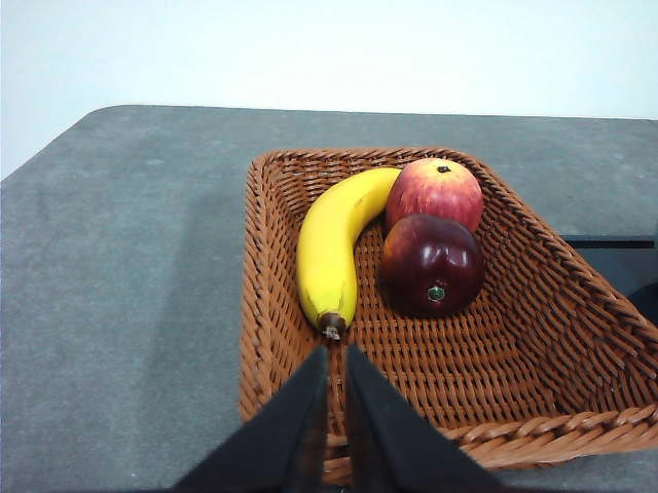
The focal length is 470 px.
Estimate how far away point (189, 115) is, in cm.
65.8
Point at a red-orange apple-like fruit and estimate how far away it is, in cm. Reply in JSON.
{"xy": [434, 191], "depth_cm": 32.2}
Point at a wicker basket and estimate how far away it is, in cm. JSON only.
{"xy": [279, 309], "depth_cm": 23.8}
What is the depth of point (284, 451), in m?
0.075
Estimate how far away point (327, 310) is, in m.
0.251
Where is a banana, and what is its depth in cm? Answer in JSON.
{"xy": [334, 241], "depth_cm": 29.6}
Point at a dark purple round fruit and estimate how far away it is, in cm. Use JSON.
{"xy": [432, 263], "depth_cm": 27.4}
